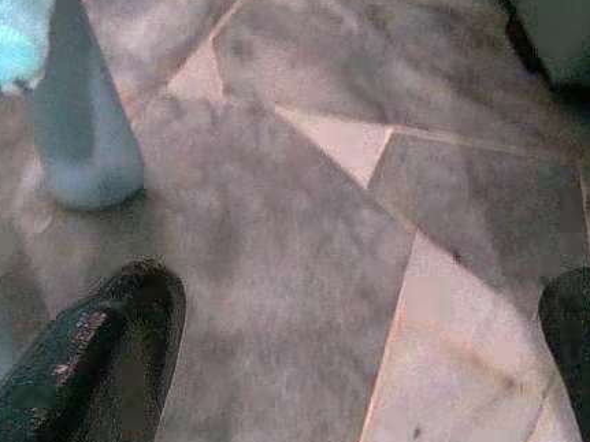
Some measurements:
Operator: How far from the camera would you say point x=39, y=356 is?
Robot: Roughly 2.6 inches.
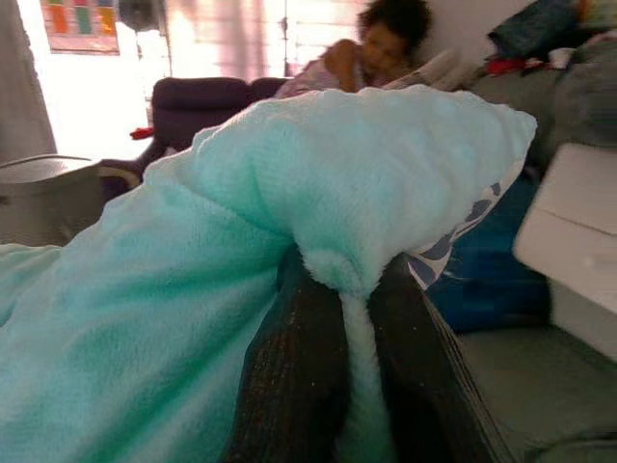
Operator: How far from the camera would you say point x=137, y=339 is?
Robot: Roughly 3.1 inches.
